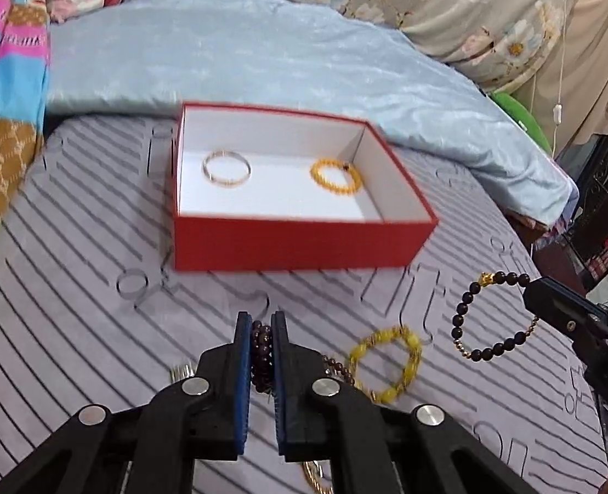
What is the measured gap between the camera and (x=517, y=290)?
0.363 metres

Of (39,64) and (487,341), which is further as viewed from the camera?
(39,64)

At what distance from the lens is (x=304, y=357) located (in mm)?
96

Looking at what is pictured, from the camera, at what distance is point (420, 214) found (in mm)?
317

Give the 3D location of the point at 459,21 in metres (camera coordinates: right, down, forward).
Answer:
(0.622, -0.827, 0.966)

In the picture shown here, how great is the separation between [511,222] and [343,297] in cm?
58.1

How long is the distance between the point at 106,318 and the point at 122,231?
0.088 m

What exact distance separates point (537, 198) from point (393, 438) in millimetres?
761

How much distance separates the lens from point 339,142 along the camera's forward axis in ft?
1.367

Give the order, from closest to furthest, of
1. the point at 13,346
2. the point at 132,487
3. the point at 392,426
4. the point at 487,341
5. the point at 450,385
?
1. the point at 132,487
2. the point at 392,426
3. the point at 13,346
4. the point at 450,385
5. the point at 487,341

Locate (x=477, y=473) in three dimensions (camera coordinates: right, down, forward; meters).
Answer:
(0.039, 0.049, 0.054)

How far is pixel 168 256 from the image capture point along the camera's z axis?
26.8 centimetres

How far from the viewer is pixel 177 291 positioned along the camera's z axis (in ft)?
0.819

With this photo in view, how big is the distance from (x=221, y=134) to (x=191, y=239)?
7.15 inches

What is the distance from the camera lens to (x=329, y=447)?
6.8cm

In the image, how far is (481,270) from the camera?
0.370 metres

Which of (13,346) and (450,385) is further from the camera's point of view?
(450,385)

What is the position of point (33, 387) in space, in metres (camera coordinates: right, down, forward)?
(-0.179, 0.100, 0.159)

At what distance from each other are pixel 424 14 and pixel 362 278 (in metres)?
1.198

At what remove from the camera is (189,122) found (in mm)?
344

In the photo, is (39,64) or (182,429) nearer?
(182,429)

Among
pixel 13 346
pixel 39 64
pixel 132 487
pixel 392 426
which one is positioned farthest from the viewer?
pixel 39 64

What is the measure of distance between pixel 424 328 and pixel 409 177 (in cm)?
15.0
